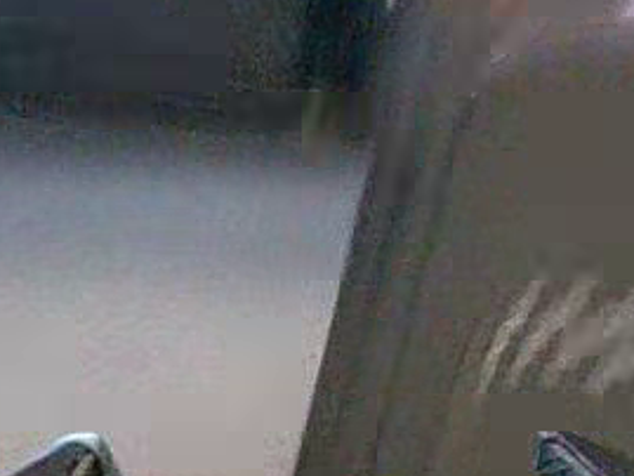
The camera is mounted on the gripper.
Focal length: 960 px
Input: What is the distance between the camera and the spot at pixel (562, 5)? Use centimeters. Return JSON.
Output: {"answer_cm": 33.8}
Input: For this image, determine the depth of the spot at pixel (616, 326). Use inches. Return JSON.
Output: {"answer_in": 12.0}
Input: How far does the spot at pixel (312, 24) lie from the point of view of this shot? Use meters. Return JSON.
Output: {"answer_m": 0.569}
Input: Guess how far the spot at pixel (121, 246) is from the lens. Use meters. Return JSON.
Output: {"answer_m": 0.545}
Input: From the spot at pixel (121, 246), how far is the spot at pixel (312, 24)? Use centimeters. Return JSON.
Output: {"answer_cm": 16.9}
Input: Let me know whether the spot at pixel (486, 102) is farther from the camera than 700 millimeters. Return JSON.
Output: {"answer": false}
